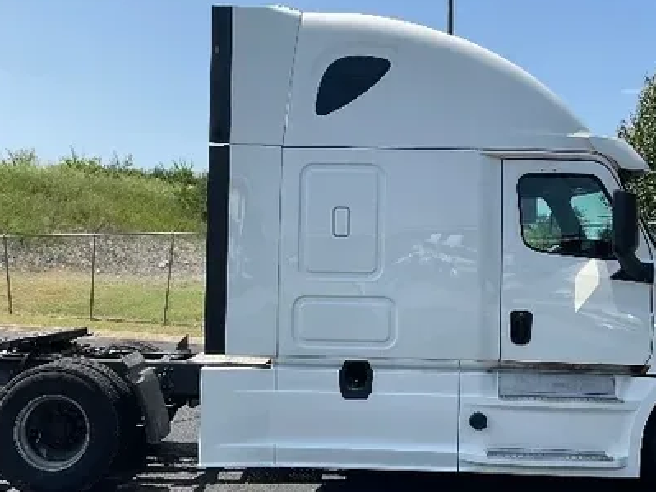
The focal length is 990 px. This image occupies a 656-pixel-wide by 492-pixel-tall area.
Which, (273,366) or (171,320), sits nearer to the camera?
(273,366)

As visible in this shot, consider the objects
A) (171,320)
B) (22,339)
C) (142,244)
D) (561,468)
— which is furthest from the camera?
(142,244)

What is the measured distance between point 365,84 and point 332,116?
1.03 feet

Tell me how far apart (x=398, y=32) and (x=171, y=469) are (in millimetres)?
3757

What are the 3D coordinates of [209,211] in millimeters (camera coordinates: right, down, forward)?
(-816, -238, 6850)

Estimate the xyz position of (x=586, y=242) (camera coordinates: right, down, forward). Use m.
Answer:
(1.76, -0.02, 6.72)

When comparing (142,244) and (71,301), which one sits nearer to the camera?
(71,301)

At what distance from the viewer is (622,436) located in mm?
6689

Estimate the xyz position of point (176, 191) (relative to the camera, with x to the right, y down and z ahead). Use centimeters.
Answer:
(-847, -304, 5569)

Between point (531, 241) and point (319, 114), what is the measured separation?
1690mm

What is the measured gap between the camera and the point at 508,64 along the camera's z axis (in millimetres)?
6789

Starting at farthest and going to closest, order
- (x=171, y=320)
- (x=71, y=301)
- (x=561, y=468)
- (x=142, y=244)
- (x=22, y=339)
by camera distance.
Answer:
1. (x=142, y=244)
2. (x=71, y=301)
3. (x=171, y=320)
4. (x=22, y=339)
5. (x=561, y=468)

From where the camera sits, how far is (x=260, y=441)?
22.2 feet

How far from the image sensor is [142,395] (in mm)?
7060

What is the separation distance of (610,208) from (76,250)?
32296 mm

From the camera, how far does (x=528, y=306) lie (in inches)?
265

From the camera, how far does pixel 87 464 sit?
6.90 meters

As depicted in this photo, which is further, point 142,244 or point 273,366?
point 142,244

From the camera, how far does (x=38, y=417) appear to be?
7078 mm

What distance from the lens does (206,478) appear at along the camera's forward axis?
7492 millimetres

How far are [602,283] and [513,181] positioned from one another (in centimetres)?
91

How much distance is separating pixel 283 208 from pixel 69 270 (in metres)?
29.9

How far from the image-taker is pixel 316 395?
6.77 meters
